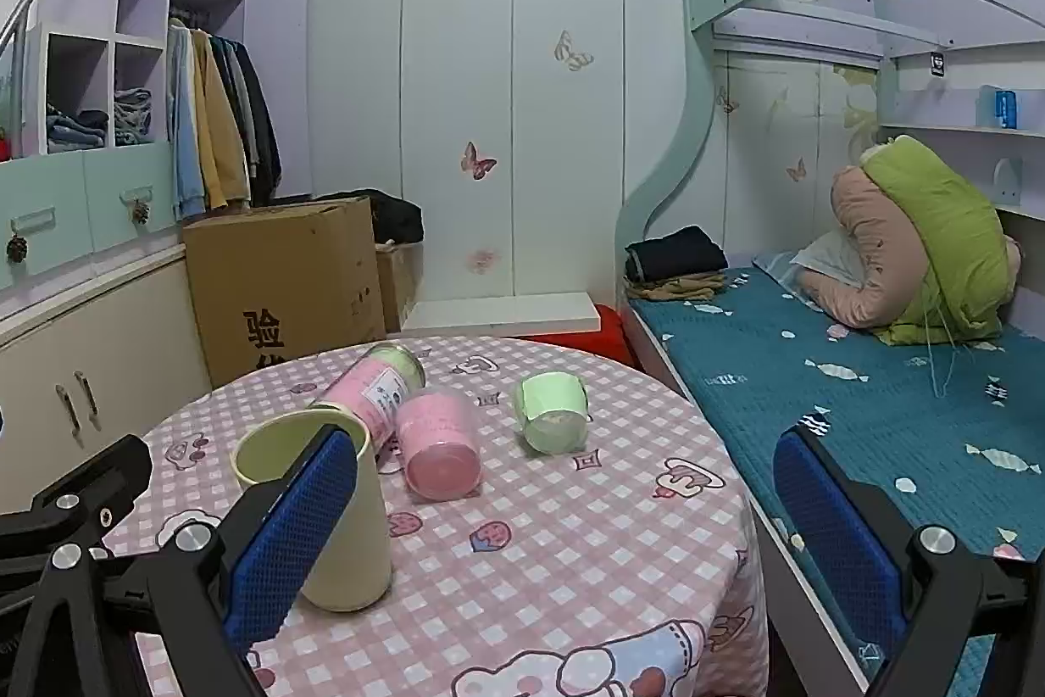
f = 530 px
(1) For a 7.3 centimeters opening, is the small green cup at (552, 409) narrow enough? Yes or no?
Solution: yes
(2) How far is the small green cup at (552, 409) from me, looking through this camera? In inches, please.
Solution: 15.6 inches from the camera.
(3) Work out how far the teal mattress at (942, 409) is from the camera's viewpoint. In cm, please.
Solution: 87.8 centimeters or so.
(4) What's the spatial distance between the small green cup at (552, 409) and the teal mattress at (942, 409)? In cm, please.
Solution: 96.4 centimeters
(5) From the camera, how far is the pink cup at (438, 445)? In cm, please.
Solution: Approximately 34.2 centimeters.
